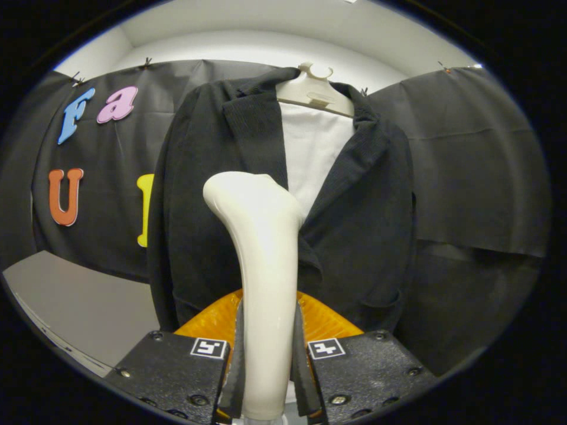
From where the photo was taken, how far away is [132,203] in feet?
1.75

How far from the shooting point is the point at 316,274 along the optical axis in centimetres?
19.8

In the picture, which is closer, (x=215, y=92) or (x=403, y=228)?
(x=215, y=92)

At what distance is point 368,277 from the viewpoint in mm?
227

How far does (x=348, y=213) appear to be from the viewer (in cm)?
22.4

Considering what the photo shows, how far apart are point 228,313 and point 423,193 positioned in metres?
0.62

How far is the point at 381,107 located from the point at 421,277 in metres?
0.78

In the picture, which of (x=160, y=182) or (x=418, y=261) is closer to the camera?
(x=160, y=182)

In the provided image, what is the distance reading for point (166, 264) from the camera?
208 mm

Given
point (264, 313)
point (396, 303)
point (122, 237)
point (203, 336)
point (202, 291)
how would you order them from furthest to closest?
point (122, 237), point (396, 303), point (202, 291), point (264, 313), point (203, 336)

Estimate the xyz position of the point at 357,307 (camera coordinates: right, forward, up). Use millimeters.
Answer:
(107, 221, -151)

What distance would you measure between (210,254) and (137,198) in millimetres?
580

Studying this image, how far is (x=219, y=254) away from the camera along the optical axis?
0.19 metres

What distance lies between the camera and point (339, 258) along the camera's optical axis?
0.22 m

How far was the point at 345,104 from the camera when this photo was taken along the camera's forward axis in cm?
25.1

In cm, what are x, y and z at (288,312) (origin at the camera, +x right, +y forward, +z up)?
(0.4, 9.7, -6.7)

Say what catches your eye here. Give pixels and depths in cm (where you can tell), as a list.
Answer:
- garment steamer (263, 283): 10.6 cm
- pale hanger (316, 91)

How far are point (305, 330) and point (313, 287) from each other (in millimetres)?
129
